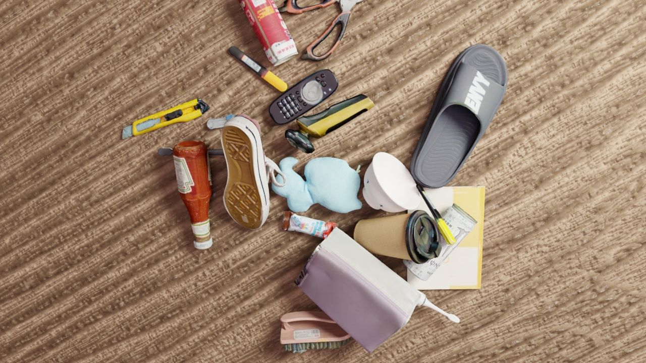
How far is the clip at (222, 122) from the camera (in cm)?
85.1
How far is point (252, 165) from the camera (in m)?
0.778
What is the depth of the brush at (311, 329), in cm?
90.5
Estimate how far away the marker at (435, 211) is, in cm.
82.3
